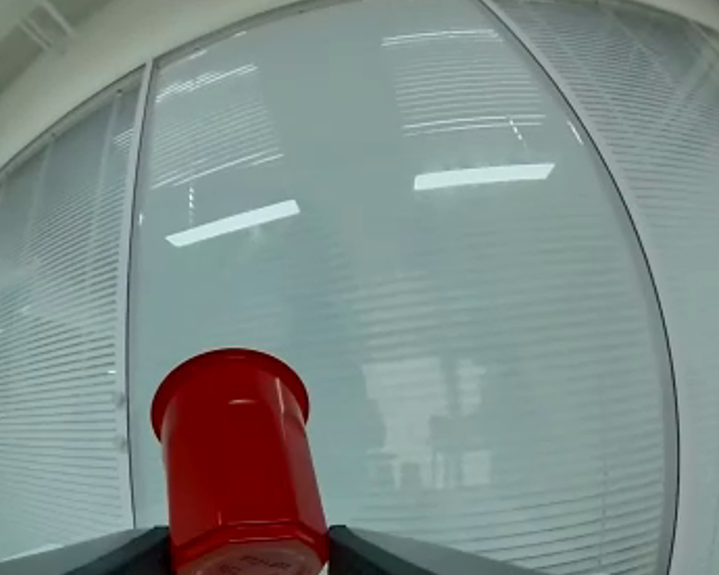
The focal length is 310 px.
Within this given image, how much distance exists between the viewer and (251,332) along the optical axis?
0.547 meters

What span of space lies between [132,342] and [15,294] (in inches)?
24.08

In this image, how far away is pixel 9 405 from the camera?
0.498 meters

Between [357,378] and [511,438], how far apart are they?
27.1 cm

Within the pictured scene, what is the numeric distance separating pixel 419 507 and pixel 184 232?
0.713 meters

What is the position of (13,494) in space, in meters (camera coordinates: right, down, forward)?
(-0.947, 0.543, 0.395)

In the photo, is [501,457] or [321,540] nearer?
[321,540]

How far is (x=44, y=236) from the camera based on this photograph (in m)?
0.700

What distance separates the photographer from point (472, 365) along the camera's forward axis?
518mm

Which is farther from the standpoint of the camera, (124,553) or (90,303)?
(90,303)

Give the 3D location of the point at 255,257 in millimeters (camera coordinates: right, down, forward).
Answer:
(-197, -64, 600)

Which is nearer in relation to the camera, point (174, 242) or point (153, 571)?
point (153, 571)

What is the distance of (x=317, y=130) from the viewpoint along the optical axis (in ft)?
2.301

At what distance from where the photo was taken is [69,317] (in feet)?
1.919

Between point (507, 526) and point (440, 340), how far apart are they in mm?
325

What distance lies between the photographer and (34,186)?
80.4cm

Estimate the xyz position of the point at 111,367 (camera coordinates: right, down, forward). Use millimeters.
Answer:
(-535, 154, 529)

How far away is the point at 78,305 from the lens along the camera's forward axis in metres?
0.595

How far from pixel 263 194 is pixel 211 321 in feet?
0.946

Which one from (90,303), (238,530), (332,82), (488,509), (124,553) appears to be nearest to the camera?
(124,553)

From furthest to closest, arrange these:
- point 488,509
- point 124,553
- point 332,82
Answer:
point 332,82
point 488,509
point 124,553

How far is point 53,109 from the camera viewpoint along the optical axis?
0.932 meters

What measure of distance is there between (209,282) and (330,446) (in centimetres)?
39.5
